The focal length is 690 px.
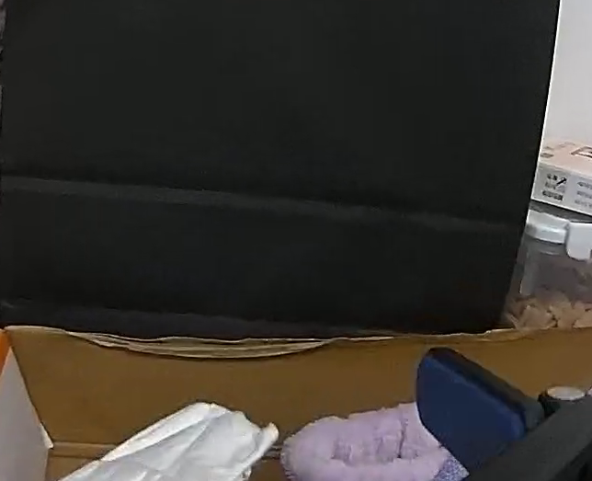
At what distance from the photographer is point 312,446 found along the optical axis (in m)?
0.26

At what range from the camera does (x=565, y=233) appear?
0.33 meters

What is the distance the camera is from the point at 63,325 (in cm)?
31.8

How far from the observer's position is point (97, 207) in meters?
0.30

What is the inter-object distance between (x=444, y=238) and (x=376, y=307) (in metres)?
0.05

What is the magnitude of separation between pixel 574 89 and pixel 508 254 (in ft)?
0.54

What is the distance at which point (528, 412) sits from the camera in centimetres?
10.3

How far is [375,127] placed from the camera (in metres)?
0.30

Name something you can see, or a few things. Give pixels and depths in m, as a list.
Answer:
- crumpled white tissue (151,477): 0.209 m
- purple sock (362,470): 0.250 m
- cardboard box (293,382): 0.313 m

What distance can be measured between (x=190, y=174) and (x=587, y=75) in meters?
0.28

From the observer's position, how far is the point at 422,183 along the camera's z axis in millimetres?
313

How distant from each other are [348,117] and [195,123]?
6.8 cm

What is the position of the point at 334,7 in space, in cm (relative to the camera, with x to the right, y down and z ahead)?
(1.8, -9.9, 28.4)

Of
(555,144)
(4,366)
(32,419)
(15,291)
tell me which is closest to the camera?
(4,366)

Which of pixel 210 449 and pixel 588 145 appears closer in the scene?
pixel 210 449

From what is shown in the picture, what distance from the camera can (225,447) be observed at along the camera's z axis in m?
0.22

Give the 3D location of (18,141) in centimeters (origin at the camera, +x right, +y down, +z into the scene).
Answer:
(-12.4, -4.4, 28.8)

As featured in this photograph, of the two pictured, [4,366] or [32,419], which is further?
[32,419]
